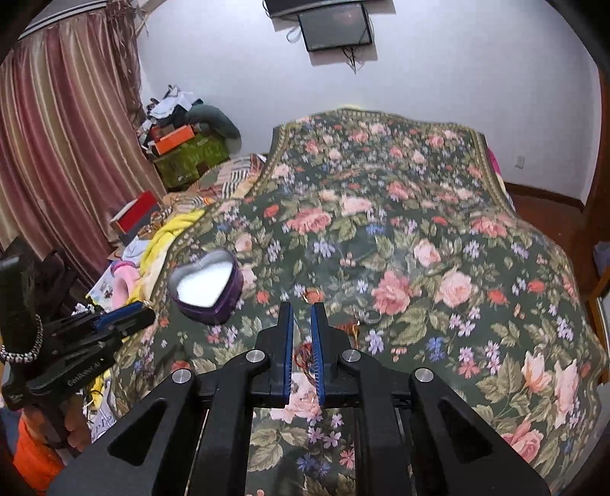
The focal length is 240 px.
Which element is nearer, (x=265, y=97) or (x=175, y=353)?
(x=175, y=353)

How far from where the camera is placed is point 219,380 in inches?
2.59

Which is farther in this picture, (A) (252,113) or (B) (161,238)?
(A) (252,113)

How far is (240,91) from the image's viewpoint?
1372 millimetres

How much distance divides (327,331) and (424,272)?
0.193 meters

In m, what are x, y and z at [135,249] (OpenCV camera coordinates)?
(-0.609, -0.012, 0.739)

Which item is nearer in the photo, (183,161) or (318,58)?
(318,58)

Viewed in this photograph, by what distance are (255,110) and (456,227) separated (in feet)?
5.379

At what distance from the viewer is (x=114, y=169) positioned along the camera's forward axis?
4.273ft

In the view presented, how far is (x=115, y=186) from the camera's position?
1350mm

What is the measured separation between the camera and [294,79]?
123.1 centimetres

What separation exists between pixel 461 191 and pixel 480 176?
0.438ft

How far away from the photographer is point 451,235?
0.253m

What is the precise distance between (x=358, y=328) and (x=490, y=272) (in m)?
0.150

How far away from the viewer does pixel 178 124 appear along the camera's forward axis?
4.254 feet

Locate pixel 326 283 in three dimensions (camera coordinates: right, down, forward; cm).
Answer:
(3.4, 3.6, 27.5)

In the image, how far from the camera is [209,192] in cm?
105.1
